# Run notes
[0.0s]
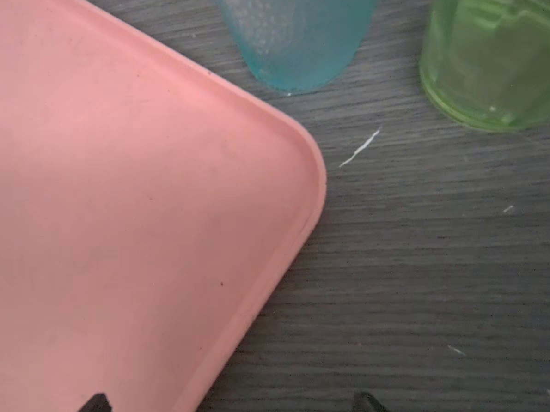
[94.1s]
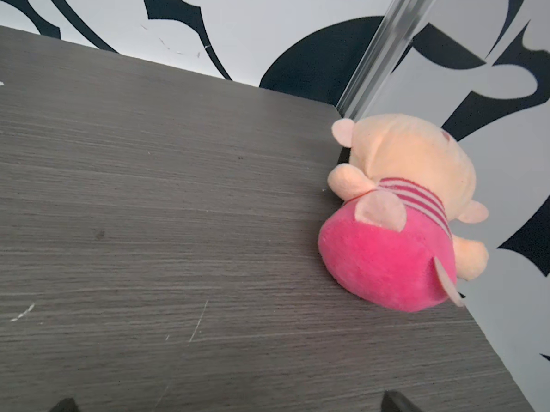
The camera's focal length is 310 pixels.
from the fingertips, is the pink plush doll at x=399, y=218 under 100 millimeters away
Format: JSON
{"estimate": false}

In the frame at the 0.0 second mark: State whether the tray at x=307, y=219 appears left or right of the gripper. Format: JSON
{"estimate": "right"}

